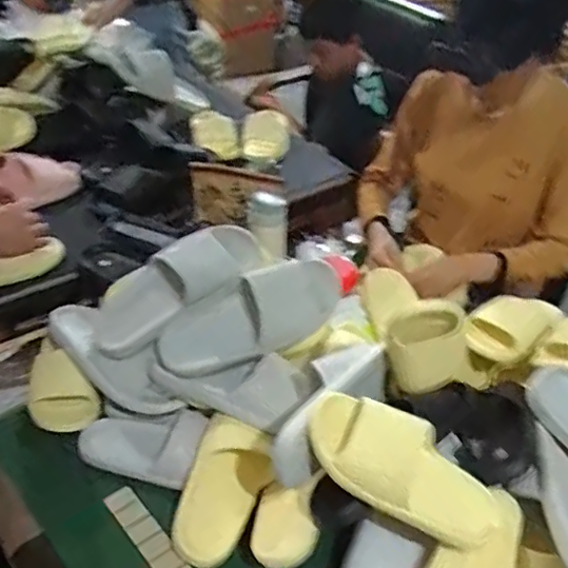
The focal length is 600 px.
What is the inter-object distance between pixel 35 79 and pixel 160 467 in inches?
35.30

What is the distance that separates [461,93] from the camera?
1.114m

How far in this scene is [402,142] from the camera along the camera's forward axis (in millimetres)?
1262

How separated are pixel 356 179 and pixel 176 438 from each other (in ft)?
2.456

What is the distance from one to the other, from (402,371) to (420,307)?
0.087 meters

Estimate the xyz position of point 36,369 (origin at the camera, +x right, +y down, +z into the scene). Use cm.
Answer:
(-38.1, 13.3, 91.5)

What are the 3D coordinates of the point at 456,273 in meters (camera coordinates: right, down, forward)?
(0.316, -0.017, 1.093)

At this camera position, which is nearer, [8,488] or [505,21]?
[8,488]

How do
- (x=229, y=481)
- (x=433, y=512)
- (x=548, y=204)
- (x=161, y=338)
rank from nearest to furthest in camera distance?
(x=433, y=512)
(x=229, y=481)
(x=161, y=338)
(x=548, y=204)

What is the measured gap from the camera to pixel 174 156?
1.206 meters

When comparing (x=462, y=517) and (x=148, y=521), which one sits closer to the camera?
(x=462, y=517)

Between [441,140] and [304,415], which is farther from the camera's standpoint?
[441,140]

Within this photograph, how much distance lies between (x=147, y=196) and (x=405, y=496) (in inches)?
32.07

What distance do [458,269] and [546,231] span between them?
0.183 m

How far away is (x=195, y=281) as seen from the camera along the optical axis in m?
0.837

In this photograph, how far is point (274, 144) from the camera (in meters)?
1.386

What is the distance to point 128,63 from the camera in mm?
1322

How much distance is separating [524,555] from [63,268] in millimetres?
814

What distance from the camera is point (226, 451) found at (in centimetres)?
77.2

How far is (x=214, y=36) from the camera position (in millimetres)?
2472

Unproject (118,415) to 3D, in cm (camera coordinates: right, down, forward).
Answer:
(-24.5, 19.7, 87.2)

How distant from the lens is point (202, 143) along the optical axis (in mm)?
1384

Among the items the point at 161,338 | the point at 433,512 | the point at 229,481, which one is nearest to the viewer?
the point at 433,512
